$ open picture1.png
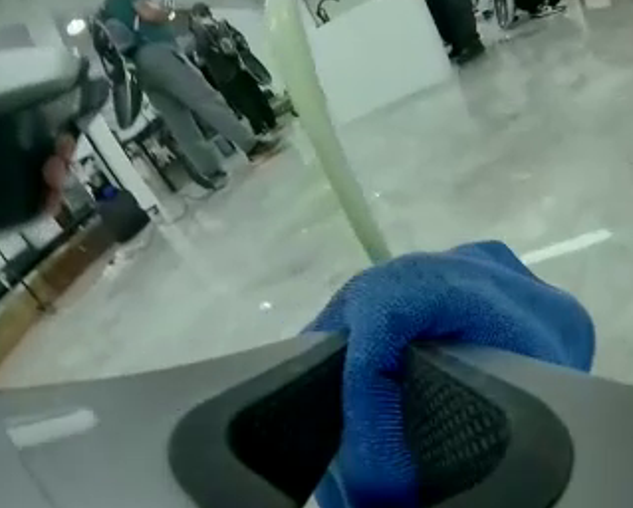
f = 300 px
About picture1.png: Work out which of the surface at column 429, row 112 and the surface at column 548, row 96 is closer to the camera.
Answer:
The surface at column 548, row 96, it seems.
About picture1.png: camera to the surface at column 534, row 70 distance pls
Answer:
It's 77.0cm away.
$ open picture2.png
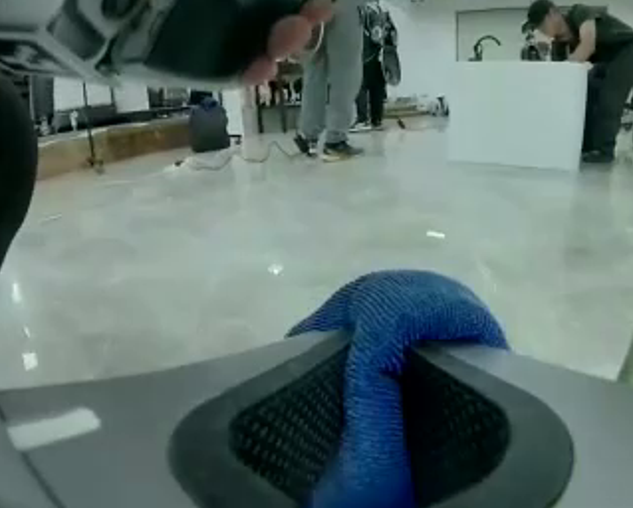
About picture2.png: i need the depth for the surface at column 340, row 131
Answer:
Approximately 178.1cm.
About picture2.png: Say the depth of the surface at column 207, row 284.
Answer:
Close to 65.1cm.
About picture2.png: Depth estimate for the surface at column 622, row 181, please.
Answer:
It's roughly 91.2cm from the lens.
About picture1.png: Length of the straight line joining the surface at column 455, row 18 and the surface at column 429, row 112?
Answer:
Best guess: 104.5cm.
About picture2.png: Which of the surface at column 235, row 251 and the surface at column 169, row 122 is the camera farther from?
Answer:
The surface at column 169, row 122 is further.
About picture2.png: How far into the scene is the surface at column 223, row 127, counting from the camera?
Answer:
Close to 237.8cm.
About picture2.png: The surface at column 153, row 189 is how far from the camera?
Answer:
Estimated at 142.0cm.
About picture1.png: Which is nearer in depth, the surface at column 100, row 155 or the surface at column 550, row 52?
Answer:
The surface at column 550, row 52 is closer.
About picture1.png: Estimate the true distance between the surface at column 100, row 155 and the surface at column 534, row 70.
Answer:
It comes to 362.7cm.
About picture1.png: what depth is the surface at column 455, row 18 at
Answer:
It's 135.2cm away.
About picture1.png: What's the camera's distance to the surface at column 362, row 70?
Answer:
Around 141.2cm.
